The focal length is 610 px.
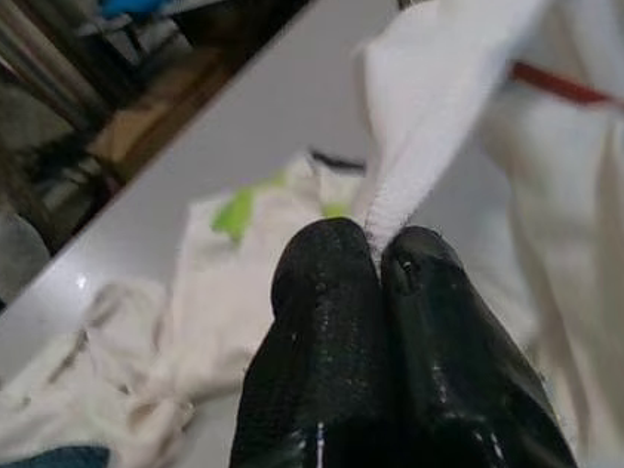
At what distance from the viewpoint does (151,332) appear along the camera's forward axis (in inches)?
18.86

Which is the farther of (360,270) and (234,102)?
(234,102)

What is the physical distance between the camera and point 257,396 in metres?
0.067

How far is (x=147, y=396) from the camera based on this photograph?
407mm

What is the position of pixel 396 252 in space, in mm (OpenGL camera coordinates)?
(12, -3, -83)

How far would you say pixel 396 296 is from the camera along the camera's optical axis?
7.5cm

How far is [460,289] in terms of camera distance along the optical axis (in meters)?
0.074

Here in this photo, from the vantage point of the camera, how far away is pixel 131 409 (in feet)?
1.310

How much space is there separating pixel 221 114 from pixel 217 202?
0.233m

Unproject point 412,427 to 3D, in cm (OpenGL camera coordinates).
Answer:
(1.0, -2.0, -6.2)

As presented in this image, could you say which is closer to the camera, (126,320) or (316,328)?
(316,328)

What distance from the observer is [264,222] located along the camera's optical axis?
478 mm

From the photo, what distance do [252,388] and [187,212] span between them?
0.548 meters

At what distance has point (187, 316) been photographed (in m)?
0.457

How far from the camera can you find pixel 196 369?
39.8 centimetres

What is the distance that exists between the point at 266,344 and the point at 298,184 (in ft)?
1.312

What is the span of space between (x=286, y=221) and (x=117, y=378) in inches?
6.60

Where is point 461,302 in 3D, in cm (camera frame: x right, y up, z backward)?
(1.7, -0.8, -7.1)

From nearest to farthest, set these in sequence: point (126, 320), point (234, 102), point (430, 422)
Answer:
point (430, 422)
point (126, 320)
point (234, 102)

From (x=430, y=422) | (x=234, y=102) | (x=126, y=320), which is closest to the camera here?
(x=430, y=422)

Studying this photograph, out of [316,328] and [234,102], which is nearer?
[316,328]

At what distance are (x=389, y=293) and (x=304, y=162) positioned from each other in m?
0.410
